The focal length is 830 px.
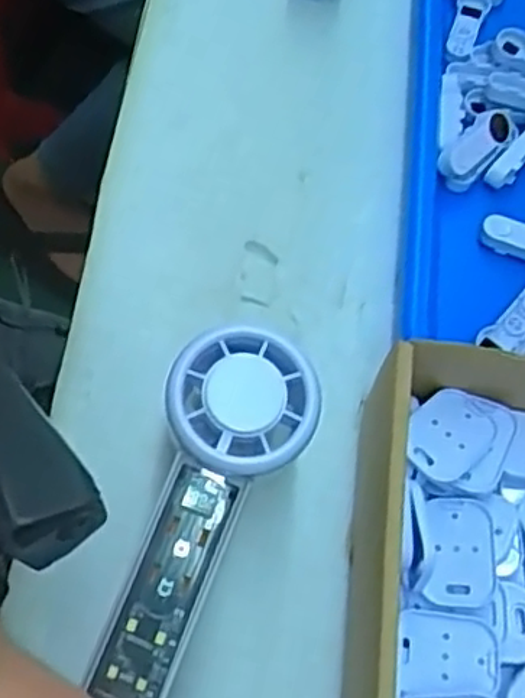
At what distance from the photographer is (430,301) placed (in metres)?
0.41

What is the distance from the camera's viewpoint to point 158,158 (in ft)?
1.42

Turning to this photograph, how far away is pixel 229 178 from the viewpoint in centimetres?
42.6

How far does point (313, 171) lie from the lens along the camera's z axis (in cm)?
43.3

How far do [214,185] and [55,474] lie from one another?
229mm

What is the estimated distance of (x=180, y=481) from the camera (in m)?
0.32

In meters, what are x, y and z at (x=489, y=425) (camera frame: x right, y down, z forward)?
(0.091, 0.030, 0.345)

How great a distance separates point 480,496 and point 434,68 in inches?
9.36

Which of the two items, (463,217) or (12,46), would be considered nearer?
(463,217)

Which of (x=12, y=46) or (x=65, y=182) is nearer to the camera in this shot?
(x=12, y=46)

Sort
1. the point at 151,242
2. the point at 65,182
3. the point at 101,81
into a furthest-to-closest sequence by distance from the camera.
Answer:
the point at 65,182, the point at 101,81, the point at 151,242

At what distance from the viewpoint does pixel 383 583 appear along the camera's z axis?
1.117 feet

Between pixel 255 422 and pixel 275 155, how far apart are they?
0.18 meters

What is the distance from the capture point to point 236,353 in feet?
1.05

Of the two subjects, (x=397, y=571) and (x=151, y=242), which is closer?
(x=397, y=571)

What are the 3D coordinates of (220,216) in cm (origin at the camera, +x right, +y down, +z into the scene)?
(-2.1, -6.8, 41.9)

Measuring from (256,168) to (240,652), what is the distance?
232mm

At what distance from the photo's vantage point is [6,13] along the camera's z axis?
1.09 meters

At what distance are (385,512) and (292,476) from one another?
0.135 ft

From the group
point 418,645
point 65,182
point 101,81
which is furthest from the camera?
point 65,182

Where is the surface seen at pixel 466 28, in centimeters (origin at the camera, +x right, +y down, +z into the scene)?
(11.7, -18.4, 47.0)

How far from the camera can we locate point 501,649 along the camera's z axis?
32.6 centimetres

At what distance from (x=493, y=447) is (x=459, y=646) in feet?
0.25
